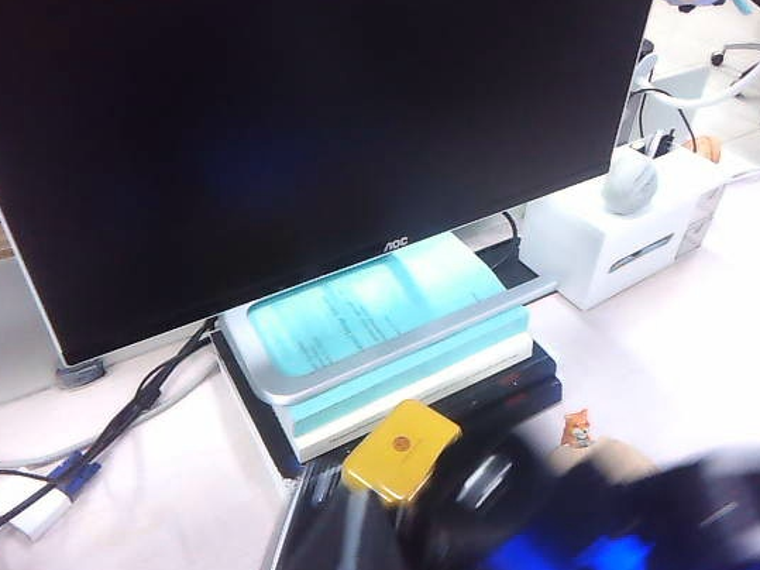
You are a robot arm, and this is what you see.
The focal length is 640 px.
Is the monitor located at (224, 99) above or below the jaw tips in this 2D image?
above
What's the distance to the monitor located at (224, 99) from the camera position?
around 0.402 m
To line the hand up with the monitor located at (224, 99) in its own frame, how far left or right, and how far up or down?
left 0.116 m / down 0.037 m
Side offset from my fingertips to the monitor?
left 0.116 m
